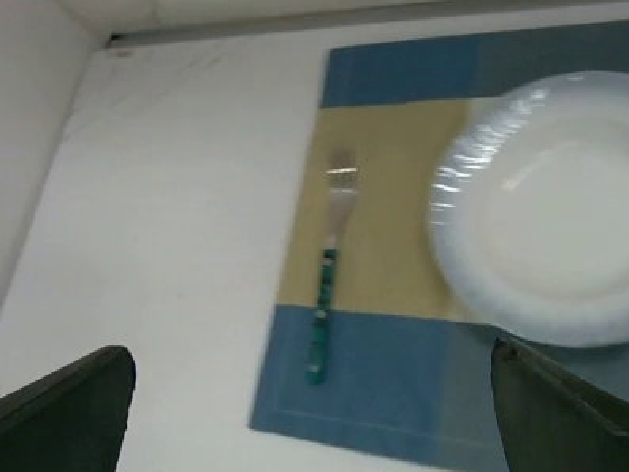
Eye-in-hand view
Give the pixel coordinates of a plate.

588,208

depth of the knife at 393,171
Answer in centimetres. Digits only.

not in view

